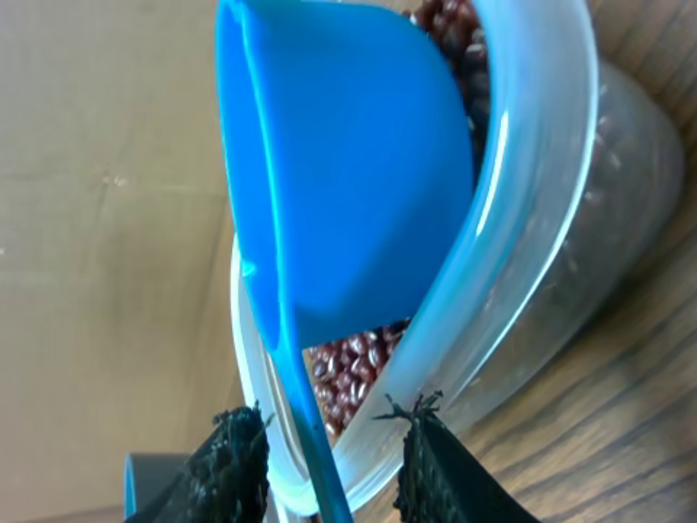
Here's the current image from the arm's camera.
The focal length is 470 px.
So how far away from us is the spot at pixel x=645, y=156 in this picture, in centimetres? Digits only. 9
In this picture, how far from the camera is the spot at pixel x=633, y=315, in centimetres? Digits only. 12
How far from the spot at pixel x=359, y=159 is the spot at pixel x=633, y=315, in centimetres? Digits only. 8
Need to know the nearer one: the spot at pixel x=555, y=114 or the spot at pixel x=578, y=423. spot at pixel x=555, y=114
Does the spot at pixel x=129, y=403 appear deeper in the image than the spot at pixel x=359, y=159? Yes
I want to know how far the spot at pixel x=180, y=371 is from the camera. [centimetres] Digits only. 68
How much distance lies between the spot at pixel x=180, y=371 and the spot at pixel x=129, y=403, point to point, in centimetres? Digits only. 9
